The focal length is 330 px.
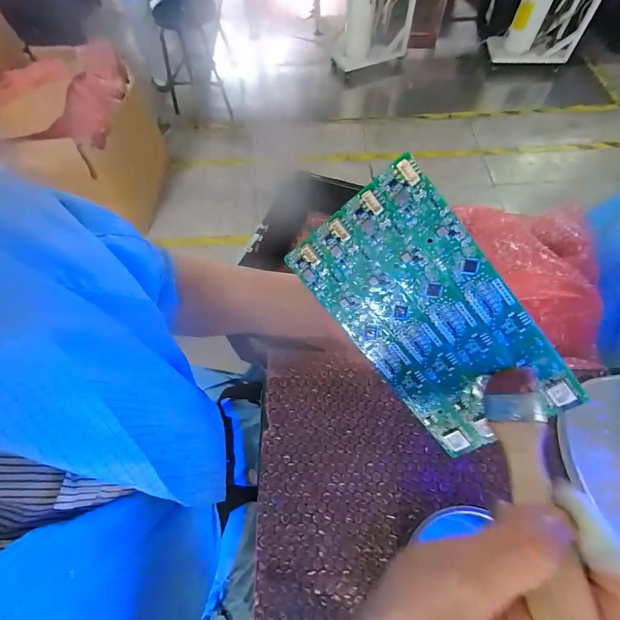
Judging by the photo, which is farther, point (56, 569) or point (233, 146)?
point (233, 146)

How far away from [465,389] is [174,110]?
2.531 m

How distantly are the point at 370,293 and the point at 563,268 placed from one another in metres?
0.484

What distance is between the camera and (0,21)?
55.90 inches

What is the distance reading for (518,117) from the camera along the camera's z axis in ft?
6.685

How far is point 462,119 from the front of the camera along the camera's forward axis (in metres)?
2.047

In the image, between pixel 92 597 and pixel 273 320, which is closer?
pixel 92 597

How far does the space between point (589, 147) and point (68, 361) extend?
2752 millimetres

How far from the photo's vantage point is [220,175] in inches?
73.12

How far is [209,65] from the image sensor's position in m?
1.935

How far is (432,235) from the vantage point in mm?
206

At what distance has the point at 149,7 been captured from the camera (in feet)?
6.252

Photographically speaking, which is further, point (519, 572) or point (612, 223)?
point (612, 223)

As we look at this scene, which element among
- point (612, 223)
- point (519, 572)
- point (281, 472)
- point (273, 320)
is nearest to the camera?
point (519, 572)

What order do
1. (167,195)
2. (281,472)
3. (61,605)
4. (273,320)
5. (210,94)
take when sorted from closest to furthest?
(61,605) < (273,320) < (281,472) < (167,195) < (210,94)

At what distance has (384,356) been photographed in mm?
244

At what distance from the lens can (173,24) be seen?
189.1cm

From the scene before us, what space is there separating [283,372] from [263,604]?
0.234 metres

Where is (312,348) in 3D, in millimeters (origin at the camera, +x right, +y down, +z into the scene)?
(3, 52, 453)

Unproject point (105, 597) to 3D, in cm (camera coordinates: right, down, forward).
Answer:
(-10.8, 15.1, 17.3)

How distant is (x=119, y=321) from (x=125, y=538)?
13.4cm

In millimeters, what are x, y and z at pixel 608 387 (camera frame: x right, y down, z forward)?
(352, 91, 388)

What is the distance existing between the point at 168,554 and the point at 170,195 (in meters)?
1.927
